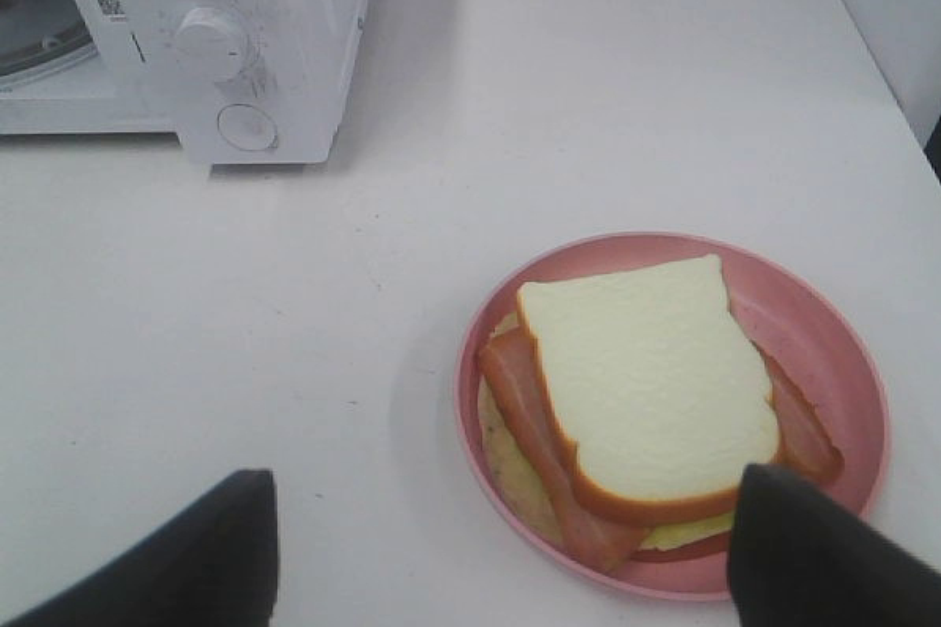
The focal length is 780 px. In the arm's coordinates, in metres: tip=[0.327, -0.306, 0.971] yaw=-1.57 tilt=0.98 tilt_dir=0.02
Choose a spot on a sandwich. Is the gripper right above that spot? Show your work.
Sandwich: at (647, 389)
Going straight down, the gripper lands: below the picture
Error right in the picture ≈ 0.066 m
Error up in the picture ≈ 0.137 m
Picture right, in the arm's axes = (cos(yaw), sin(yaw)) = (cos(-1.57), sin(-1.57)) = (0.001, -1.000)
Picture up, in the arm's axes = (-sin(yaw), cos(yaw)) = (1.000, 0.001)
Move = error right × picture right + error up × picture up = 0.066 × (0.001, -1.000) + 0.137 × (1.000, 0.001) = (0.137, -0.066) m
Target = tip + move = (0.327, -0.306) + (0.137, -0.066) = (0.464, -0.372) m
Distance to move = √(0.137² + (-0.066)²) = 0.152 m
Lined up (within 0.02 m)? 0.152 ≥ 0.02, so no
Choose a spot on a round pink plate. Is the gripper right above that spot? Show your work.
Round pink plate: at (820, 342)
Going straight down, the gripper lands: below the picture
Error right in the picture ≈ 0.168 m
Error up in the picture ≈ 0.186 m
Picture right, in the arm's axes = (cos(yaw), sin(yaw)) = (cos(-1.57), sin(-1.57)) = (0.001, -1.000)
Picture up, in the arm's axes = (-sin(yaw), cos(yaw)) = (1.000, 0.001)
Move = error right × picture right + error up × picture up = 0.168 × (0.001, -1.000) + 0.186 × (1.000, 0.001) = (0.186, -0.168) m
Target = tip + move = (0.327, -0.306) + (0.186, -0.168) = (0.513, -0.474) m
Distance to move = √(0.186² + (-0.168)²) = 0.251 m
Lined up (within 0.02 m)? 0.251 ≥ 0.02, so no
